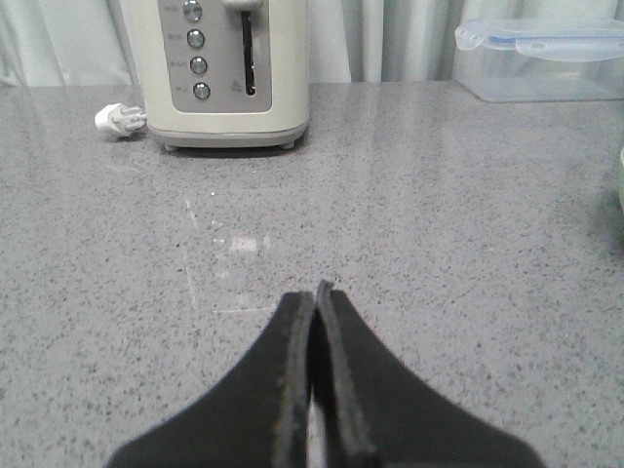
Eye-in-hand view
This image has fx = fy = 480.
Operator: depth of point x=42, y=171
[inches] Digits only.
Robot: 16.2
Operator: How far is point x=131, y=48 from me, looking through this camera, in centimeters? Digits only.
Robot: 62.2
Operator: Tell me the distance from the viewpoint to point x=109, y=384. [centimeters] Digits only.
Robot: 21.8
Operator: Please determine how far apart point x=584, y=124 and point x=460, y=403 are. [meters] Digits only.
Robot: 0.419
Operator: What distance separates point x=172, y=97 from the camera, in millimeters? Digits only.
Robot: 402
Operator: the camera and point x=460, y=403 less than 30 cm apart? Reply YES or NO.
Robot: YES
